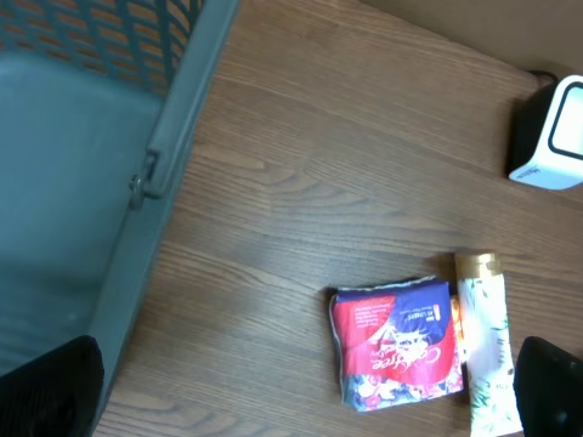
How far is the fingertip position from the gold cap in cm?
40

